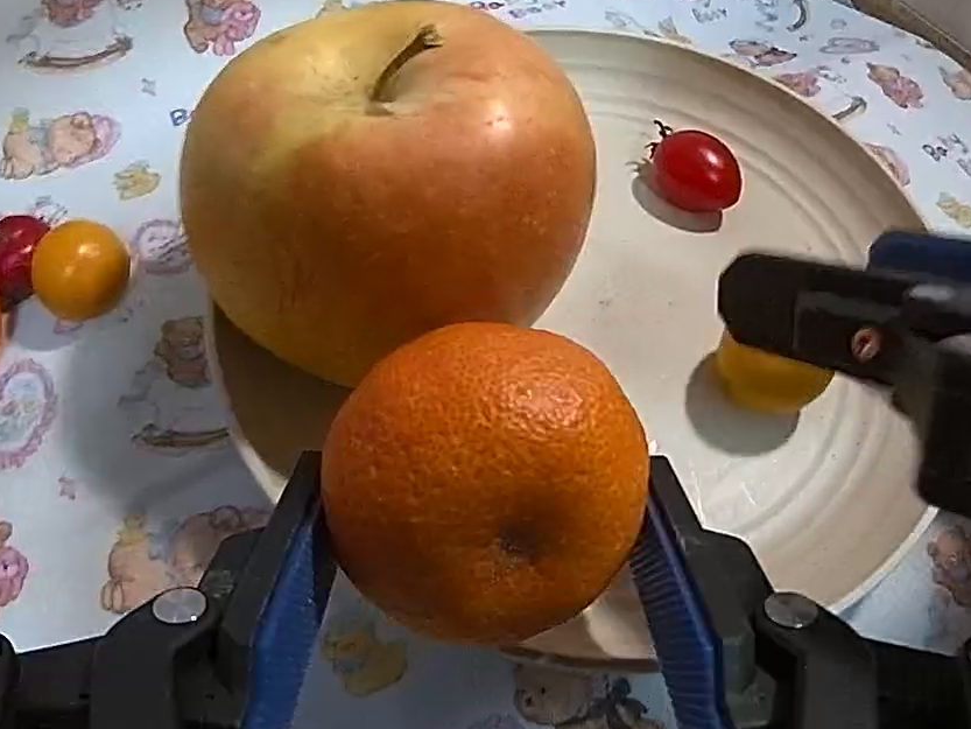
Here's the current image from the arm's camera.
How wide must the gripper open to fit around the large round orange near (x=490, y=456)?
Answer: 4.6 centimeters
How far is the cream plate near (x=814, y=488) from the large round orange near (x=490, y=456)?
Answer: 10.6 centimeters
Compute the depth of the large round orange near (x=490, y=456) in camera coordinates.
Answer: 9.1 centimeters
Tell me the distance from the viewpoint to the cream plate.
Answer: 15.5 centimeters
